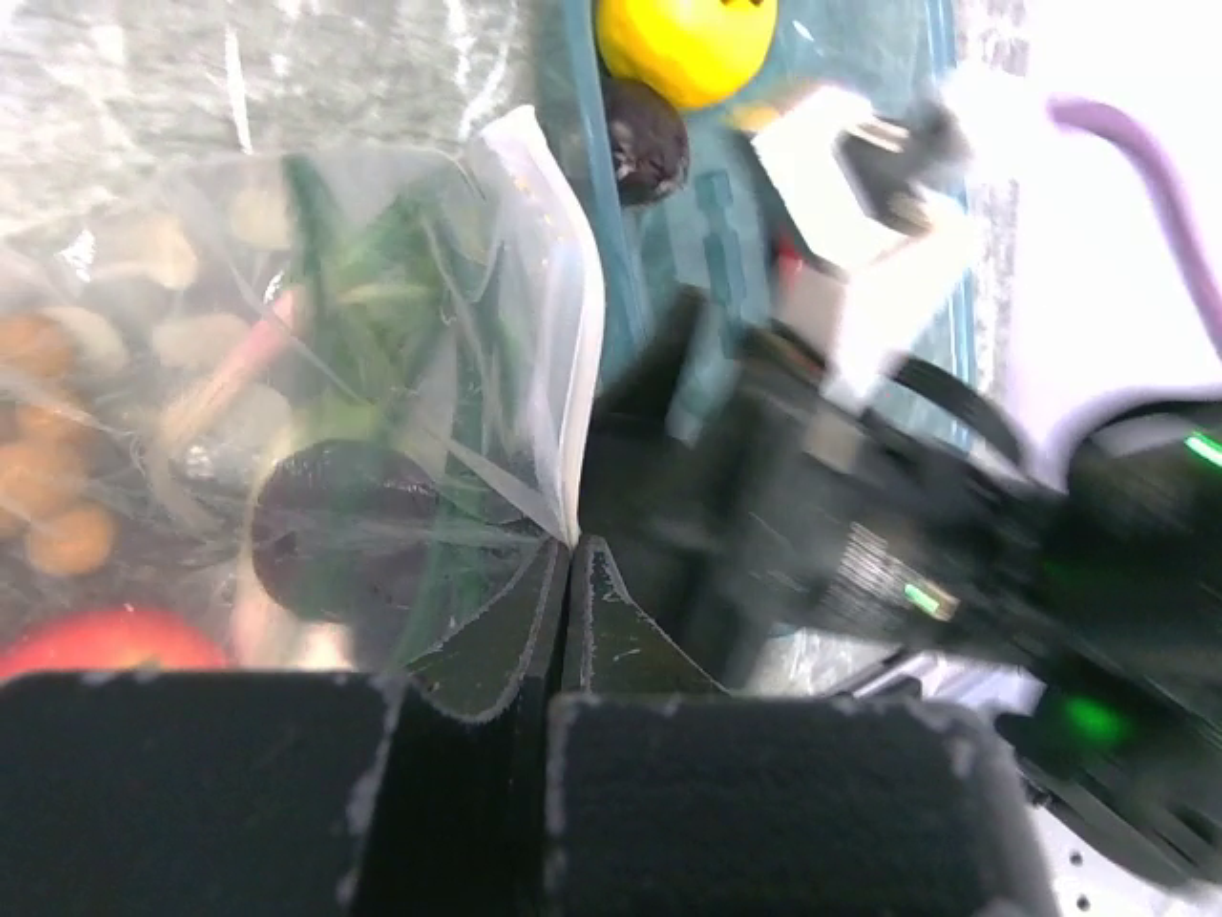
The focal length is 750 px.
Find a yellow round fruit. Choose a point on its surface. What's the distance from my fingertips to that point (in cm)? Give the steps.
Where the fingertips would meet: pixel (578, 552), depth: about 14.9 cm
Yellow round fruit: pixel (694, 48), depth: about 32.1 cm
Ahead = object depth - fingertip depth = 32.1 - 14.9 = 17.2 cm
Right of the fingertips: about 4.3 cm
Down from the fingertips: about -19.7 cm
Total distance = sqrt(ahead^2 + right^2 + down^2) = sqrt(17.2^2 + 4.3^2 + (-19.7)^2) = 26.5 cm
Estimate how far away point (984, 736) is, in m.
0.033
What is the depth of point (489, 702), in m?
0.070
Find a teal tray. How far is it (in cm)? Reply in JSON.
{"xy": [707, 237], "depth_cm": 41.6}
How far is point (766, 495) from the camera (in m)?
0.170
